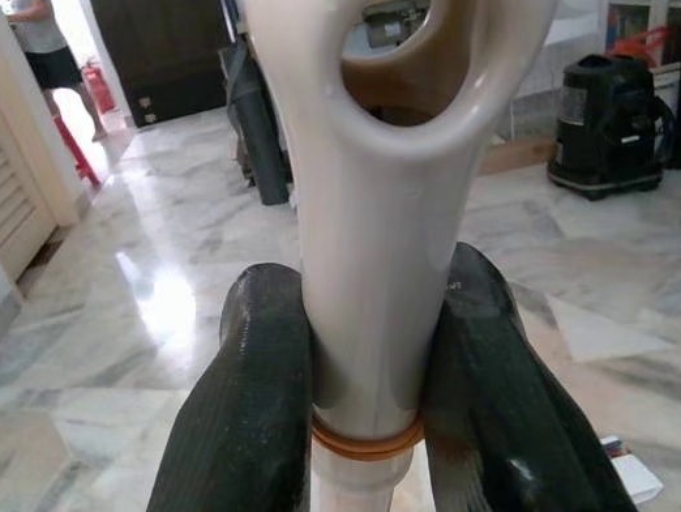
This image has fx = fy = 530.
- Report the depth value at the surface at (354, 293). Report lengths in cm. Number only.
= 7.1
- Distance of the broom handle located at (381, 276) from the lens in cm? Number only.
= 6.8
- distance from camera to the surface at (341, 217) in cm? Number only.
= 6.5
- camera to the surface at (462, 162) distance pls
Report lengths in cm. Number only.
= 6.4
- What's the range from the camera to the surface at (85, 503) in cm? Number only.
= 107.8
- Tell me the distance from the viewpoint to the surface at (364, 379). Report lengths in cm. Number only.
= 8.2
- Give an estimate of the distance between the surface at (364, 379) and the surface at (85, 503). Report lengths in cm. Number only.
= 123.0
